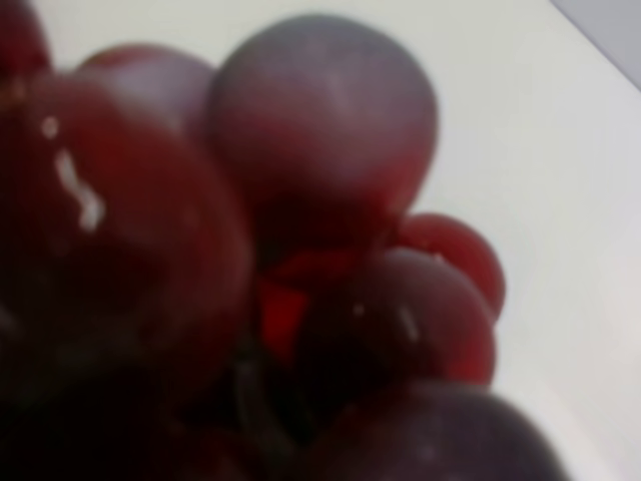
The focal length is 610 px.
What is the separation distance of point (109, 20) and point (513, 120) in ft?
1.039

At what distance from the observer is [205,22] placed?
473mm

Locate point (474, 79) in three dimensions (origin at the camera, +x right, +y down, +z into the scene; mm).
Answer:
(120, -141, 502)

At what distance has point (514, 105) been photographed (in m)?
0.491

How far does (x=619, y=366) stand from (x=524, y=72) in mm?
257

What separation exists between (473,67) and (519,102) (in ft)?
0.162

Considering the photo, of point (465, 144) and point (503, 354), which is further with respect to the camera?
point (465, 144)

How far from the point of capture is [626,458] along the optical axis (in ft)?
1.132

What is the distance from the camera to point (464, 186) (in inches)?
17.41

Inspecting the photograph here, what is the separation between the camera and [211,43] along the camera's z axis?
1.506 ft

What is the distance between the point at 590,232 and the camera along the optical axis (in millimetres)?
430

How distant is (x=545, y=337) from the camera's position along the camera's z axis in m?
0.383

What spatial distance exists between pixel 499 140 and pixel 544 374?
0.612 feet

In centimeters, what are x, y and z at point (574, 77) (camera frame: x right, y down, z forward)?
(20.5, -14.5, 51.4)

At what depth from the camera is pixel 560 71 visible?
0.516 meters

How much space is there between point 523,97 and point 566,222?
0.122 metres

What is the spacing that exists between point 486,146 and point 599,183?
8.6 centimetres

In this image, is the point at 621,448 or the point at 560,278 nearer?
the point at 621,448

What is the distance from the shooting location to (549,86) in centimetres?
50.6

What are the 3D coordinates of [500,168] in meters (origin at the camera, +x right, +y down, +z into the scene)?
(0.128, -0.062, 0.454)
